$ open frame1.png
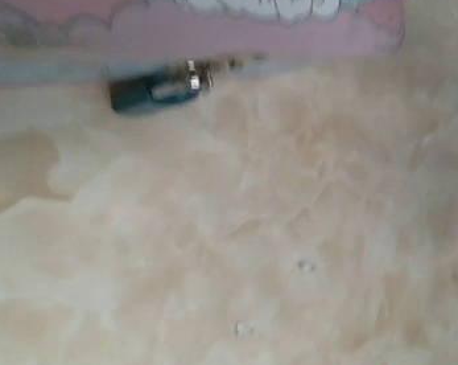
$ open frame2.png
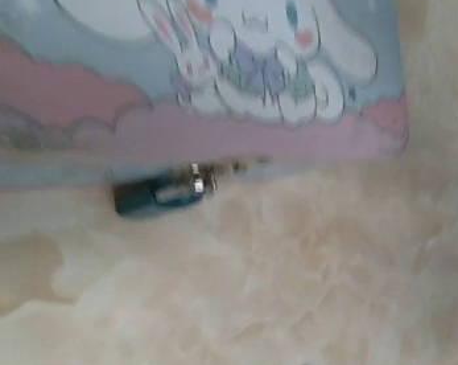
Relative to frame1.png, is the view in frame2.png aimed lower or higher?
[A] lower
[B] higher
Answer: B
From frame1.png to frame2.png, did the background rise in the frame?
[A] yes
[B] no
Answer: B
